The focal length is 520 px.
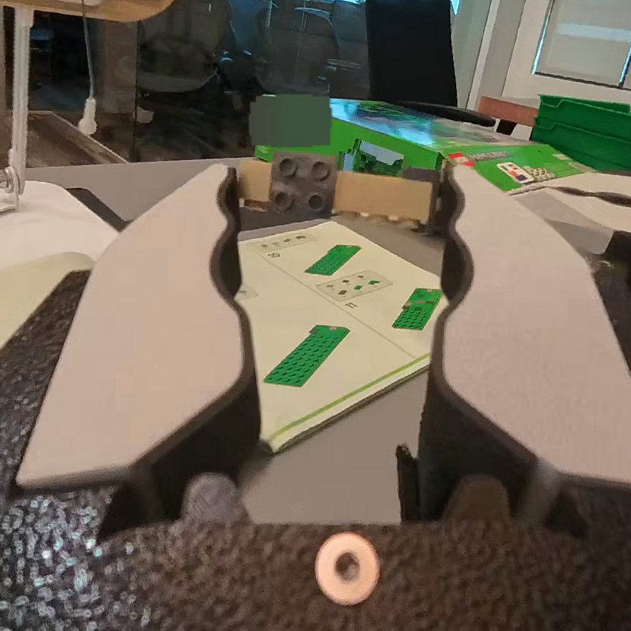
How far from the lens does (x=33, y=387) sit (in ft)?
0.25

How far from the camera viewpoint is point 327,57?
11.554 feet

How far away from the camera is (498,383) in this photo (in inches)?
2.93

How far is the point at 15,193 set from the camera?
0.37 metres

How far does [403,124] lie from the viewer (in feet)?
1.71

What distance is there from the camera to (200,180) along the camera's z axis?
4.52 inches

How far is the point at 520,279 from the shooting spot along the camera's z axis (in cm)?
8.9
